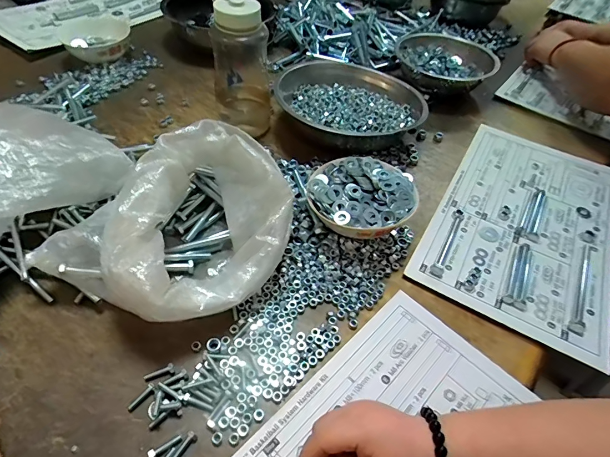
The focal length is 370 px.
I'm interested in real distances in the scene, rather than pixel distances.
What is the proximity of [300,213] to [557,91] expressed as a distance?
75.4 centimetres

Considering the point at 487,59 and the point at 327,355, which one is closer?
the point at 327,355

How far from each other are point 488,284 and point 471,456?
0.758ft

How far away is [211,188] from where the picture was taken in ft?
1.72

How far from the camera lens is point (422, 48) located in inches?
33.31

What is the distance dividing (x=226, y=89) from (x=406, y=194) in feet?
1.15

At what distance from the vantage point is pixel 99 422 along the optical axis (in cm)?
35.1

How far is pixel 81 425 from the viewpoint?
1.141 ft

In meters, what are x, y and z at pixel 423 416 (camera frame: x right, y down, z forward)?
(0.105, 0.168, 0.333)

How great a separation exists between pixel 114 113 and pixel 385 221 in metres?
0.53

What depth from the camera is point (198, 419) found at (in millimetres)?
353

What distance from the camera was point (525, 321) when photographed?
44.5 cm

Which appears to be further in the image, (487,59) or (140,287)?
(487,59)

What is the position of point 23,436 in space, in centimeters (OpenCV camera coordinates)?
(-25.5, 18.8, 33.7)

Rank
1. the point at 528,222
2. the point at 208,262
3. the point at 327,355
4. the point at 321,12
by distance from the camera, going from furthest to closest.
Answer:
1. the point at 321,12
2. the point at 528,222
3. the point at 208,262
4. the point at 327,355

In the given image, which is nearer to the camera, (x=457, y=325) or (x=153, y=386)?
(x=153, y=386)

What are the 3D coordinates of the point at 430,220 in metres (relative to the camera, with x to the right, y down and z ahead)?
(0.189, -0.012, 0.563)

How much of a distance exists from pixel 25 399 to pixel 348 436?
309 mm

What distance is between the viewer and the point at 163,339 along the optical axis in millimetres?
402

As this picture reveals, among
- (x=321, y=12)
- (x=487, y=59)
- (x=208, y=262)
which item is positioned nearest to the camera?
(x=208, y=262)

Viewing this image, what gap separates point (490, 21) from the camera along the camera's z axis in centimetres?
107.6

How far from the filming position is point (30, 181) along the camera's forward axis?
415 mm

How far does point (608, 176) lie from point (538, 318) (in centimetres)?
35.8
